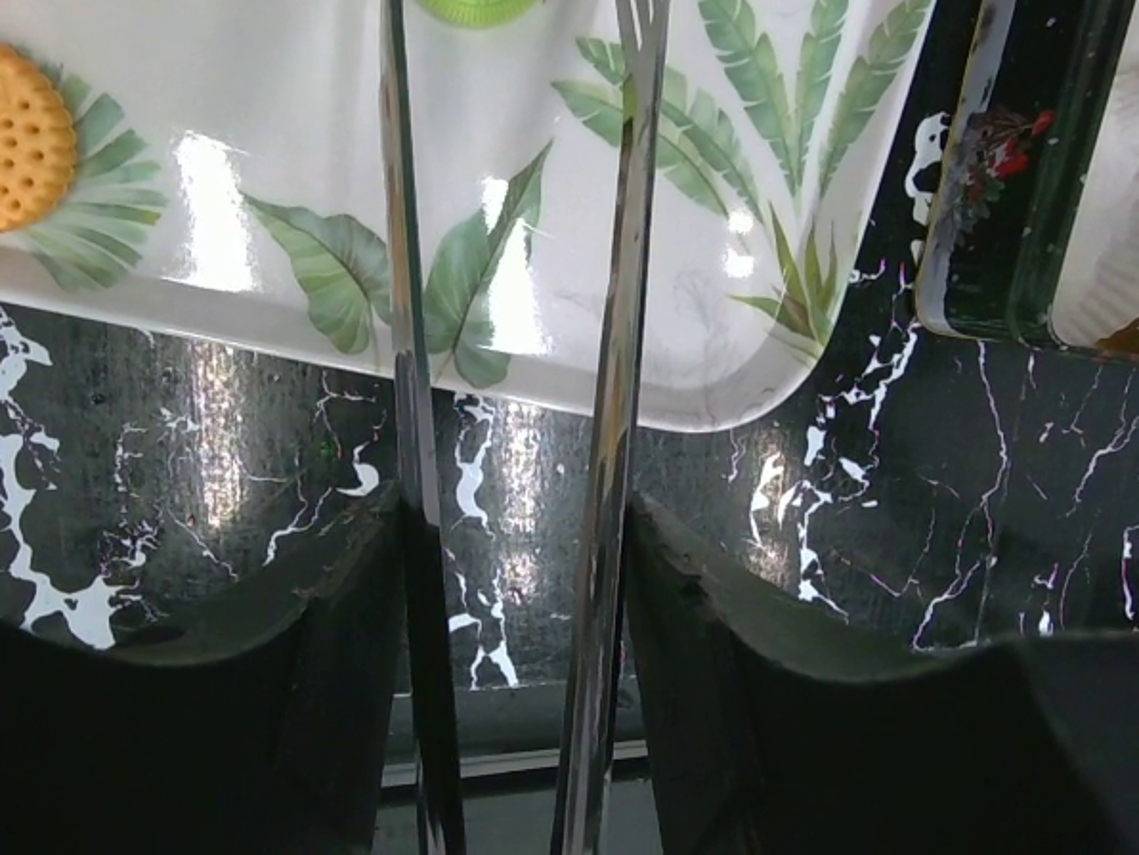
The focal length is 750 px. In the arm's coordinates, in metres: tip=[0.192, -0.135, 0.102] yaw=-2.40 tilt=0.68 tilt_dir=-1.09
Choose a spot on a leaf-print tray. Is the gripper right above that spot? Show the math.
Leaf-print tray: at (211, 62)
Going straight down, the gripper lands at: (465, 402)
Offset right in the image: about -0.068 m
Offset up in the image: about 0.098 m
Image right, in the arm's axes = (cos(yaw), sin(yaw)) = (cos(-2.40), sin(-2.40)) = (-0.737, -0.675)
Image up, in the arm's axes = (-sin(yaw), cos(yaw)) = (0.675, -0.737)
Move = offset right * image right + offset up * image up = -0.068 * (-0.737, -0.675) + 0.098 * (0.675, -0.737) = (0.116, -0.026) m
Target = tip + move = (0.192, -0.135) + (0.116, -0.026) = (0.308, -0.161) m
Distance to move = sqrt(0.116^2 + (-0.026)^2) = 0.119 m
Lined up (within 0.02 m)? 0.119 >= 0.02, so no
